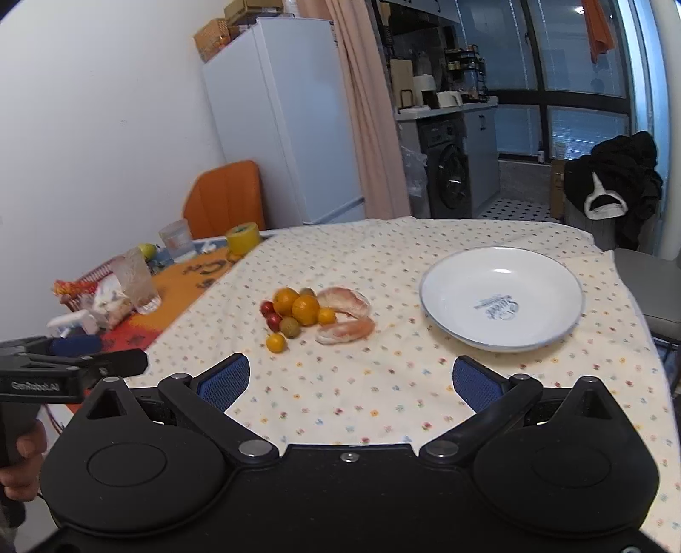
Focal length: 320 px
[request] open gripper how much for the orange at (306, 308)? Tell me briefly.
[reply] In reality, the orange at (306, 308) is 0.035 meters wide.
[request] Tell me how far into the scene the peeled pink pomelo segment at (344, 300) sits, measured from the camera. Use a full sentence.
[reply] Relative to the camera, the peeled pink pomelo segment at (344, 300) sits at a depth of 0.435 meters.
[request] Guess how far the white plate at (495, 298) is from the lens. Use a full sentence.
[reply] The white plate at (495, 298) lies at roughly 0.384 meters from the camera.
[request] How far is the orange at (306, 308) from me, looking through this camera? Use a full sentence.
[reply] The estimated depth of the orange at (306, 308) from the camera is 0.417 meters.
